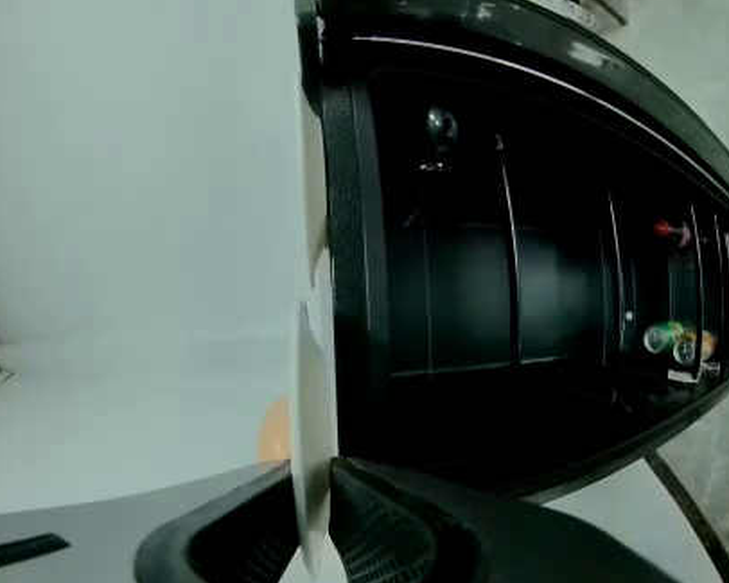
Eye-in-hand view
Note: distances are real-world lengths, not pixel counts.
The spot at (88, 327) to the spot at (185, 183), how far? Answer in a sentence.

The actual distance between the spot at (88, 327) and the spot at (185, 183) is close to 69.7 centimetres.

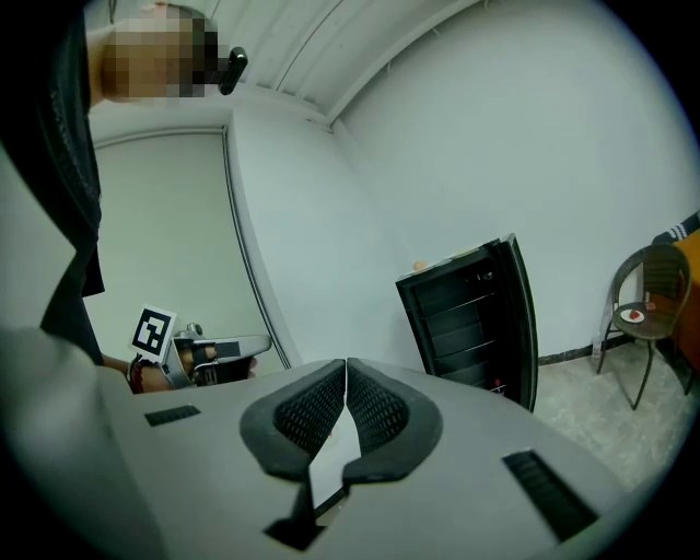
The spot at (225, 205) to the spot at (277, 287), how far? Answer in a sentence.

The actual distance between the spot at (225, 205) and the spot at (277, 287) is close to 59.4 centimetres.

